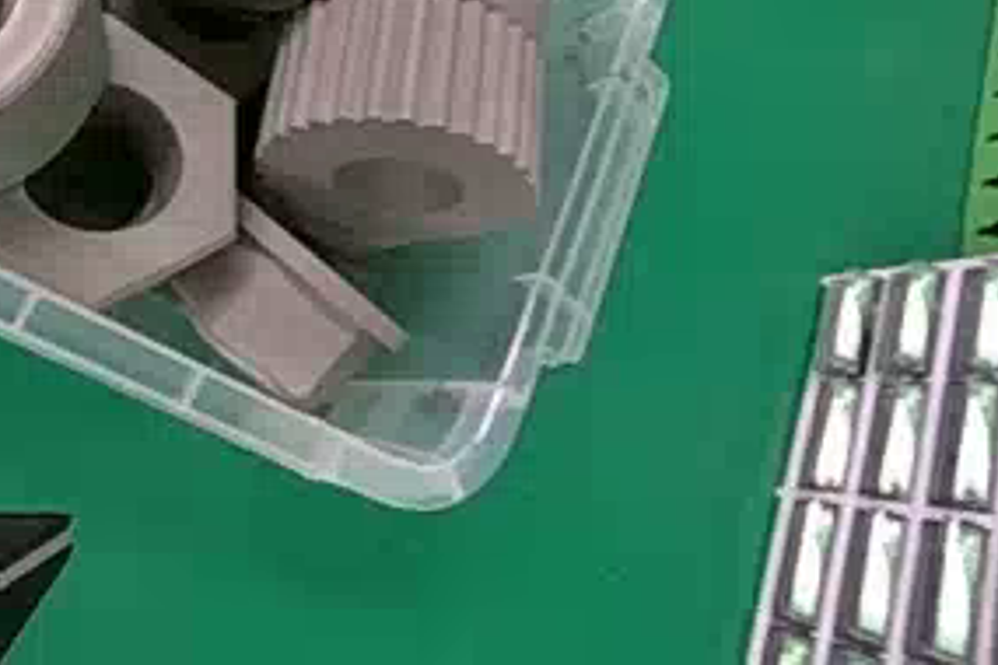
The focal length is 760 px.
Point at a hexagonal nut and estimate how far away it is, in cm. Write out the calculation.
Position in the image: (288, 323)
Opposite edges: (241, 366), (325, 268)
Apparent span = √((325 − 241)² + (366 − 268)²) = 129 px
Physical span ≈ 5.0 cm
Depth = focal length × physical span / apparent span = 760 × 5.0 / 129 = 29.5 cm
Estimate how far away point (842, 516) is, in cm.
46.0
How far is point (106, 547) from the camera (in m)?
0.318
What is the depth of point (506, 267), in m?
0.298
